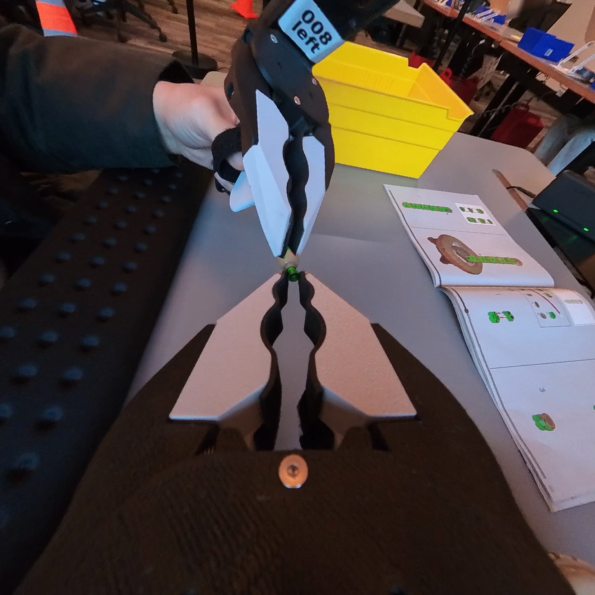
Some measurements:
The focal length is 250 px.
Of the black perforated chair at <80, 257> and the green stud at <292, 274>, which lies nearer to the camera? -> I'd say the green stud.
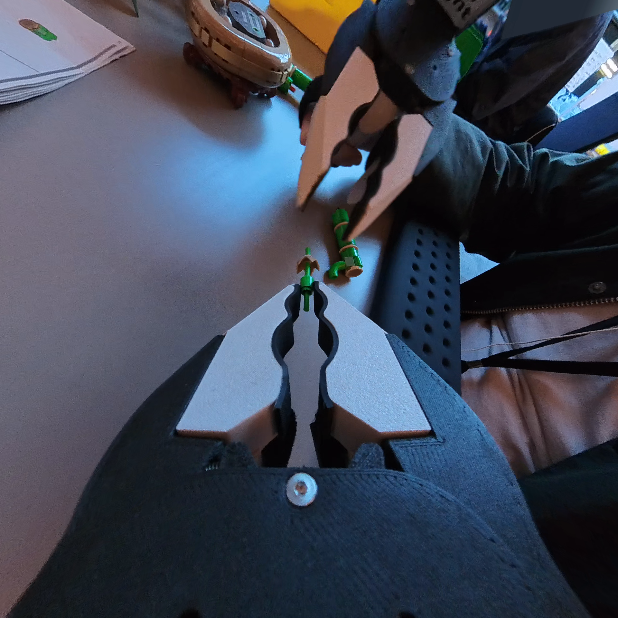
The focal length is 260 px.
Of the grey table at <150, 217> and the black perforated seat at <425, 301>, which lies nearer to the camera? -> I'd say the grey table.
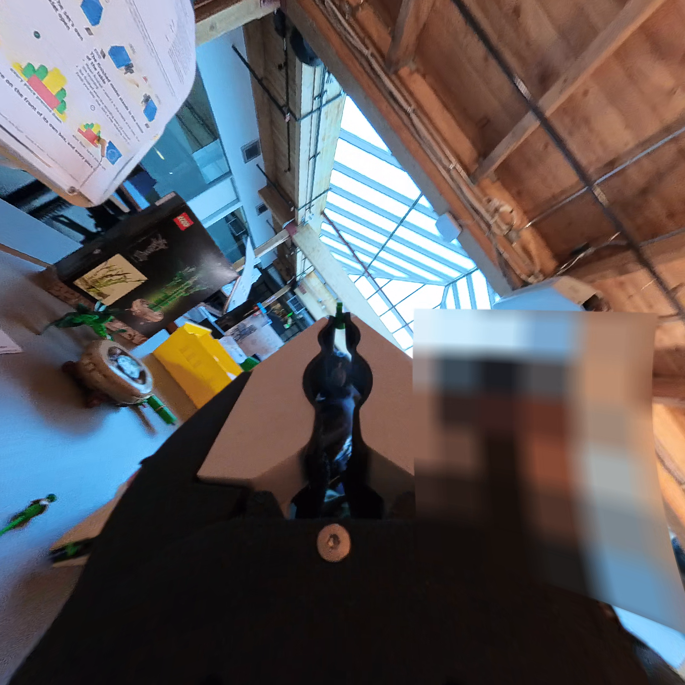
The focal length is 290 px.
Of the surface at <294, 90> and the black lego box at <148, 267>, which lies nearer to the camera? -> I'd say the black lego box at <148, 267>.
